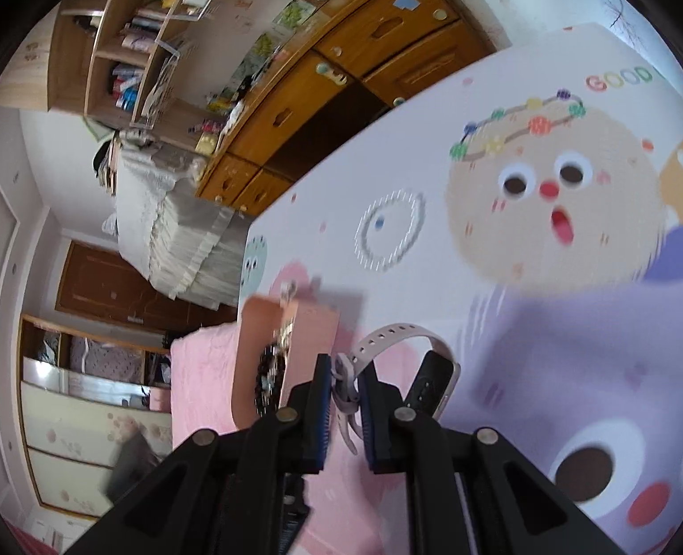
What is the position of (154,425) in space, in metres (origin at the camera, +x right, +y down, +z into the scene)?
(-1.949, 1.493, 1.993)

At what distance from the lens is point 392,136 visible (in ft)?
0.861

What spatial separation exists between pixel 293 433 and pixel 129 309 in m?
3.552

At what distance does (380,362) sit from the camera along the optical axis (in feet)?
0.687

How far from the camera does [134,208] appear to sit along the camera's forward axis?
120.8 centimetres

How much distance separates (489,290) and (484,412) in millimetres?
79

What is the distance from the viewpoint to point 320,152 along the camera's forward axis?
3.725 feet

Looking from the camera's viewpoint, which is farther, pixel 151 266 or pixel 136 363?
pixel 136 363

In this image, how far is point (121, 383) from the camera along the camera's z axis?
193.6 centimetres

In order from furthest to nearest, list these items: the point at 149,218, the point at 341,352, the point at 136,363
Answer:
1. the point at 136,363
2. the point at 149,218
3. the point at 341,352

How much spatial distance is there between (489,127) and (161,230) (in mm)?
1570

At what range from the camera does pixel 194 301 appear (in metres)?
2.269

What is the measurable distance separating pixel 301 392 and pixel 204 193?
1.178 meters

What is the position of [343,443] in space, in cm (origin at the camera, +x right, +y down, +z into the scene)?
(0.1, 15.1, 21.4)

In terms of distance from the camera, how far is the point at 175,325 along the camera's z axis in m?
2.908

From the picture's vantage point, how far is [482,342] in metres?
0.152

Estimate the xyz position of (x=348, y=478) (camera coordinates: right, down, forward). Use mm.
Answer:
(6, 181, 197)

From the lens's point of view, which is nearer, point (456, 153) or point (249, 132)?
point (456, 153)

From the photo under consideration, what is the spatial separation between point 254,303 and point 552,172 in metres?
0.333

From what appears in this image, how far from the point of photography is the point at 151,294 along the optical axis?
2.785m

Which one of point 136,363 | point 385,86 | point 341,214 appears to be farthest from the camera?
point 136,363

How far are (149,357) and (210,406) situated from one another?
2.241 meters

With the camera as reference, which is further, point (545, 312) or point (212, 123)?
point (212, 123)
